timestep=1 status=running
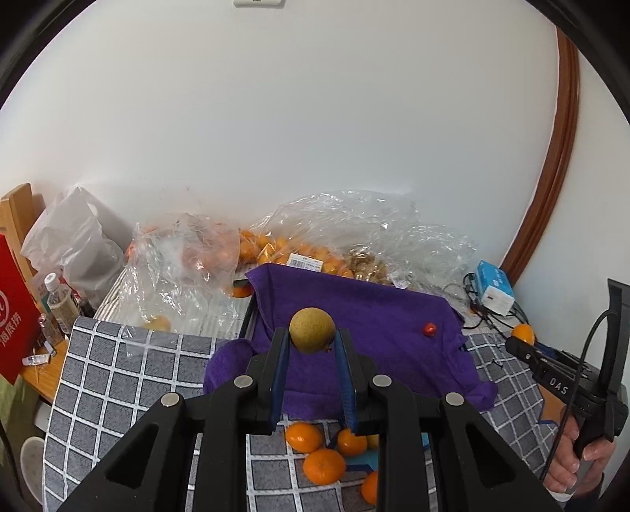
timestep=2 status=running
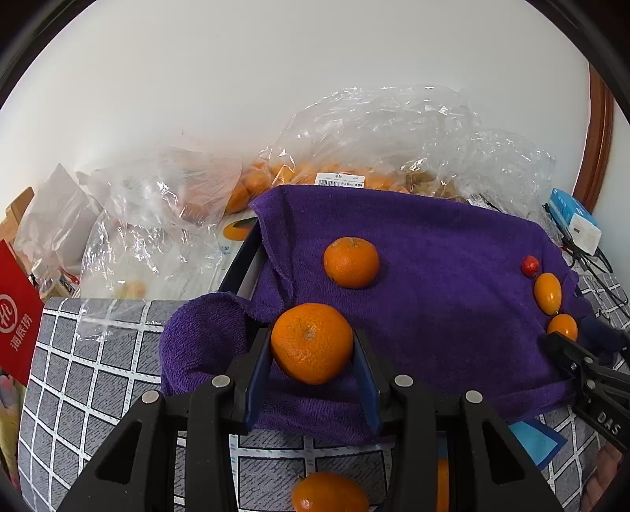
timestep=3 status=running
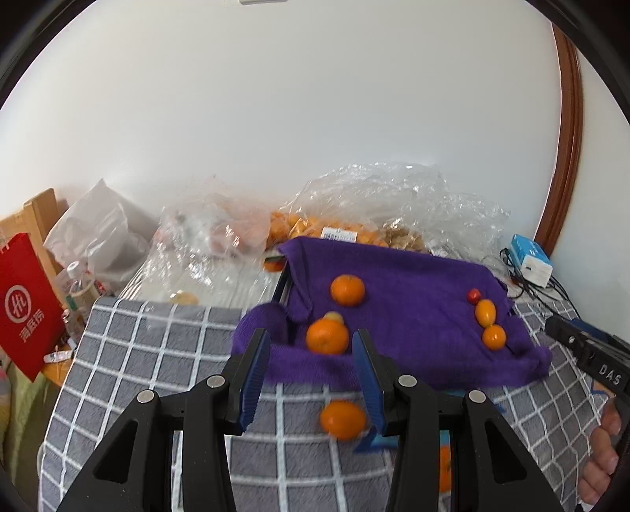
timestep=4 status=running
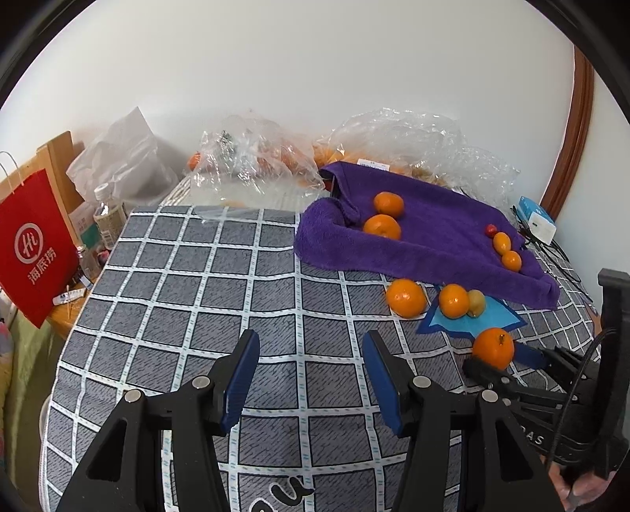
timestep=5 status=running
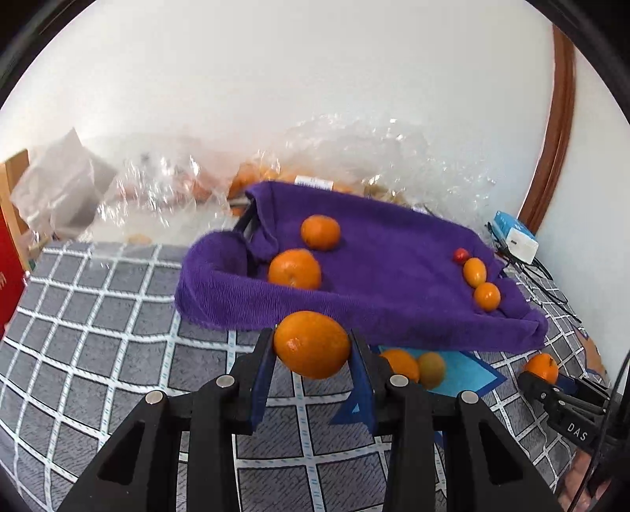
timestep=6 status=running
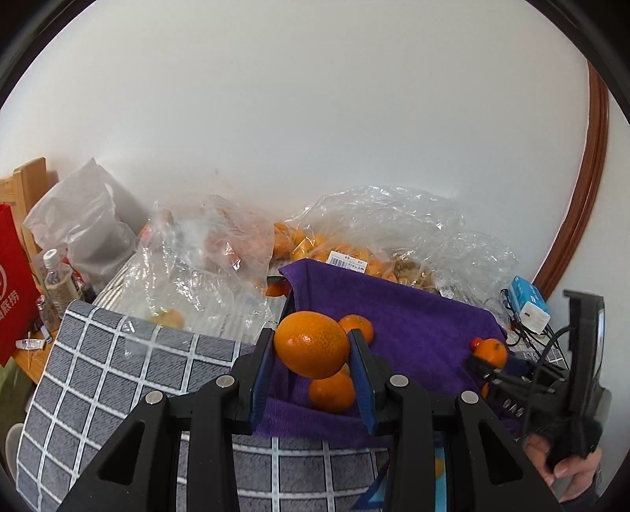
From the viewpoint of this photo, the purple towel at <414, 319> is 317 mm away.
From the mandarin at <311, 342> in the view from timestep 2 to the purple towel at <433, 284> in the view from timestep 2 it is 127 mm.
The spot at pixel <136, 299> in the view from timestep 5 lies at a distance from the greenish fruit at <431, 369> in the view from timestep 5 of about 229 mm.
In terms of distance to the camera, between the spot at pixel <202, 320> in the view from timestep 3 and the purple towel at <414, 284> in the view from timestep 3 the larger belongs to the purple towel at <414, 284> in the view from timestep 3.
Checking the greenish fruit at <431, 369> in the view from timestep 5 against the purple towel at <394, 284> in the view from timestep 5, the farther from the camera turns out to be the purple towel.
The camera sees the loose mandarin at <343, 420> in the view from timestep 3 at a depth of 160 mm.
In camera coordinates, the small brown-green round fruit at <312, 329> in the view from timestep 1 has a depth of 116 mm.
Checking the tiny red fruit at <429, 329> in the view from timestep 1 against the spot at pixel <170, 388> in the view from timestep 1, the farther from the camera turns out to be the tiny red fruit at <429, 329> in the view from timestep 1.
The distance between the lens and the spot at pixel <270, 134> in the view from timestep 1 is 374 mm.
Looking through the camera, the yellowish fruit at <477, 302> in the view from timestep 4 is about 195 mm away.
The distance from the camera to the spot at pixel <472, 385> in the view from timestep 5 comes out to 153 mm.
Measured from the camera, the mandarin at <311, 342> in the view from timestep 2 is 101 mm away.
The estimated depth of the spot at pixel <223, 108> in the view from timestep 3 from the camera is 355 mm.
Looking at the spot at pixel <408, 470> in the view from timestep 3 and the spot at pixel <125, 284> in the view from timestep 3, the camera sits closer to the spot at pixel <408, 470> in the view from timestep 3.
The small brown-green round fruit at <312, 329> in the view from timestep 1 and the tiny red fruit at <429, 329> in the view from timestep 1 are 305 mm apart.
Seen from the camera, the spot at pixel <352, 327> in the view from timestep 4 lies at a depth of 188 mm.
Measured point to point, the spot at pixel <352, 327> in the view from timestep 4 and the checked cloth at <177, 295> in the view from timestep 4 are 149 mm apart.
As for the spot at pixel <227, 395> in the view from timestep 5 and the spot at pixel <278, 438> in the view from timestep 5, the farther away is the spot at pixel <278, 438> in the view from timestep 5.
